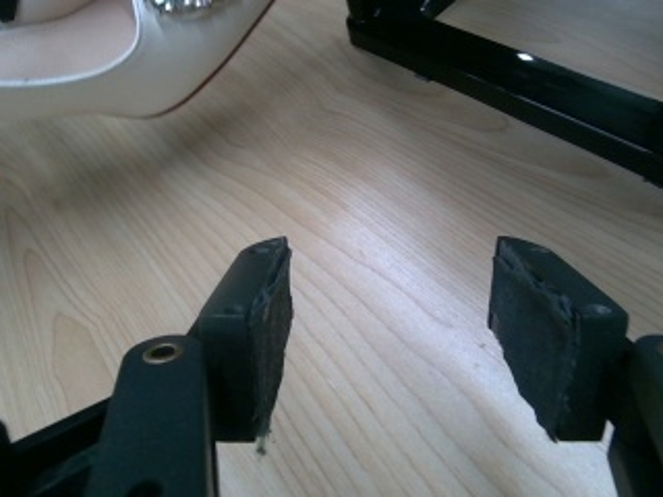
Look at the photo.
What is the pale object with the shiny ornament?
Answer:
A shoe
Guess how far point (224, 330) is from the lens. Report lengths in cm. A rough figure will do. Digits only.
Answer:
7
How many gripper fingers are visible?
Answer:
Two
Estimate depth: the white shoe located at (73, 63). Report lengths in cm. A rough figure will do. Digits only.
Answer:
21
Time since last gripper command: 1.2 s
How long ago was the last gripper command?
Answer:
The last gripper command was 1.2 s ago.
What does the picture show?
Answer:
An open black gripper over a light wood-grain surface, with part of a pale shoe at the upper left and a glossy black frame at the upper right.
